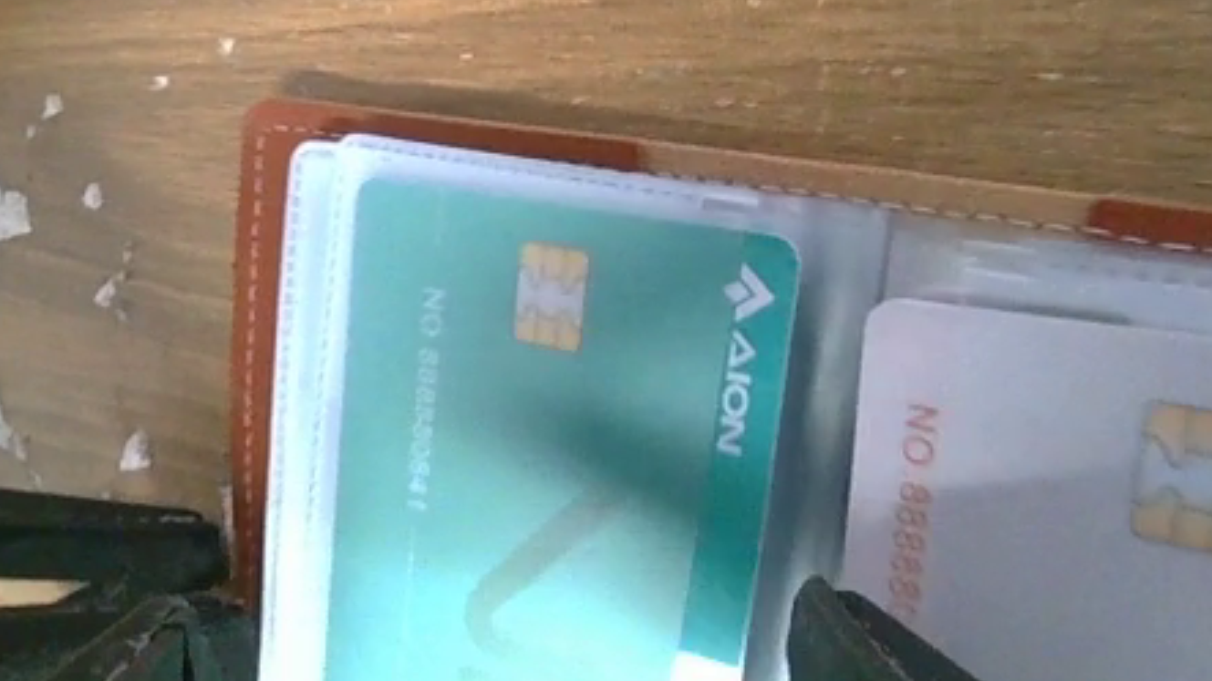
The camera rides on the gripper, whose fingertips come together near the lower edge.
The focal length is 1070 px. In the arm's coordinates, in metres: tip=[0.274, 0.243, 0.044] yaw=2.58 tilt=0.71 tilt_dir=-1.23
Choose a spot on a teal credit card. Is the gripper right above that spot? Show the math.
Teal credit card: pixel (564, 373)
Going straight down, the gripper lands at: (617, 590)
Offset right in the image ≈ -0.005 m
Offset up in the image ≈ 0.024 m
Image right, in the arm's axes = (cos(yaw), sin(yaw)) = (cos(2.58), sin(2.58)) = (-0.846, 0.533)
Image up, in the arm's axes = (-sin(yaw), cos(yaw)) = (-0.533, -0.846)
Move = offset right · image right + offset up · image up = -0.005 · (-0.846, 0.533) + 0.024 · (-0.533, -0.846) = (-0.009, -0.023) m
Goal = tip + move = (0.274, 0.243) + (-0.009, -0.023) = (0.265, 0.220) m
Length of the move = √((-0.009)² + (-0.023)²) = 0.025 m
Lined up (within 0.02 m)? 0.025 ≥ 0.02, so no
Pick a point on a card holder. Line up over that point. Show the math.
Card holder: pixel (874, 231)
Going straight down, the gripper lands at: (617, 590)
Offset right in the image ≈ 0.027 m
Offset up in the image ≈ 0.038 m
Image right, in the arm's axes = (cos(yaw), sin(yaw)) = (cos(2.58), sin(2.58)) = (-0.846, 0.533)
Image up, in the arm's axes = (-sin(yaw), cos(yaw)) = (-0.533, -0.846)
Move = offset right · image right + offset up · image up = 0.027 · (-0.846, 0.533) + 0.038 · (-0.533, -0.846) = (-0.043, -0.018) m
Goal = tip + move = (0.274, 0.243) + (-0.043, -0.018) = (0.231, 0.225) m
Length of the move = √((-0.043)² + (-0.018)²) = 0.047 m
Lined up to begin with (within 0.02 m)? 0.047 ≥ 0.02, so no
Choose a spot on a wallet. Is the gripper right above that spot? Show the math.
Wallet: pixel (1071, 414)
Going straight down, the gripper lands at: (617, 590)
Offset right in the image ≈ 0.043 m
Offset up in the image ≈ 0.024 m
Image right, in the arm's axes = (cos(yaw), sin(yaw)) = (cos(2.58), sin(2.58)) = (-0.846, 0.533)
Image up, in the arm's axes = (-sin(yaw), cos(yaw)) = (-0.533, -0.846)
Move = offset right · image right + offset up · image up = 0.043 · (-0.846, 0.533) + 0.024 · (-0.533, -0.846) = (-0.049, 0.003) m
Goal = tip + move = (0.274, 0.243) + (-0.049, 0.003) = (0.225, 0.246) m
Length of the move = √((-0.049)² + 0.003²) = 0.049 m
Lined up (within 0.02 m)? 0.049 ≥ 0.02, so no
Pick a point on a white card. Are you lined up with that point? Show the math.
White card: pixel (1112, 515)
Going straight down, the gripper lands at: (617, 590)
Offset right in the image ≈ 0.046 m
Offset up in the image ≈ 0.015 m
Image right, in the arm's axes = (cos(yaw), sin(yaw)) = (cos(2.58), sin(2.58)) = (-0.846, 0.533)
Image up, in the arm's axes = (-sin(yaw), cos(yaw)) = (-0.533, -0.846)
Move = offset right · image right + offset up · image up = 0.046 · (-0.846, 0.533) + 0.015 · (-0.533, -0.846) = (-0.047, 0.012) m
Goal = tip + move = (0.274, 0.243) + (-0.047, 0.012) = (0.227, 0.255) m
Length of the move = √((-0.047)² + 0.012²) = 0.049 m
Lined up (within 0.02 m)? 0.049 ≥ 0.02, so no
